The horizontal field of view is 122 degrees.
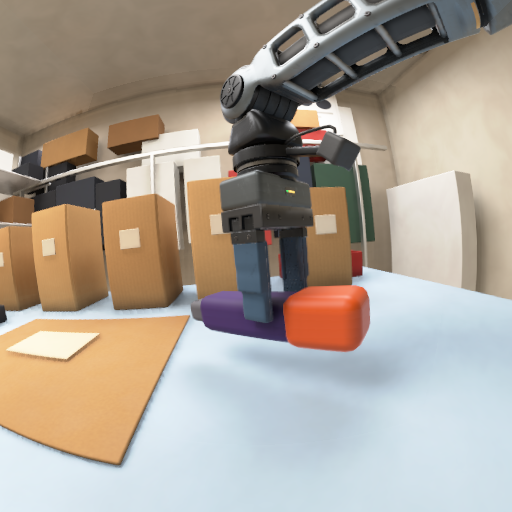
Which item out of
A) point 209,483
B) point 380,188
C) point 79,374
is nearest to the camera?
point 209,483

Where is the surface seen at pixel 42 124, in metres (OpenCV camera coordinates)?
(-2.663, -1.640, 1.824)

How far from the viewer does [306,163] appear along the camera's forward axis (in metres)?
1.92

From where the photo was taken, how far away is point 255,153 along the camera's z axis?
0.675 feet

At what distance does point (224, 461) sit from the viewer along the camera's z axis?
132 millimetres

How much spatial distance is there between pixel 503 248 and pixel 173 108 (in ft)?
10.80

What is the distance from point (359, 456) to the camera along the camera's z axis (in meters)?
0.12

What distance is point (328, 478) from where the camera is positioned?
0.11m

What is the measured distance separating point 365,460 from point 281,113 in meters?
0.32

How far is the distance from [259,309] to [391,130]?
3.07m

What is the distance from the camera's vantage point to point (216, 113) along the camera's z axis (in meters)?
2.17

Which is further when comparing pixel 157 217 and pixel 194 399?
pixel 157 217

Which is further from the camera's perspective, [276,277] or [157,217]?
[276,277]

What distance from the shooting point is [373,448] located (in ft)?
0.40

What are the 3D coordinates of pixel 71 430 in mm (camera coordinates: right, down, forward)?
(-170, 161, 132)

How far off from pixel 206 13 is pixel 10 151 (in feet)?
9.29

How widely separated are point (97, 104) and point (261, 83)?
2.97 meters

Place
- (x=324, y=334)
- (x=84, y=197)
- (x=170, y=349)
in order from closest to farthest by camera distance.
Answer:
1. (x=324, y=334)
2. (x=170, y=349)
3. (x=84, y=197)

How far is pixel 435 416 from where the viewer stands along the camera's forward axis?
131 millimetres

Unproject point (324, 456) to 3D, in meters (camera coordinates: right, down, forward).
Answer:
(0.050, 0.146, 0.127)

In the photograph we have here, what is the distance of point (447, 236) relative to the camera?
138.3 centimetres

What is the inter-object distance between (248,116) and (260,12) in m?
1.95

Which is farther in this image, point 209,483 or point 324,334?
point 324,334
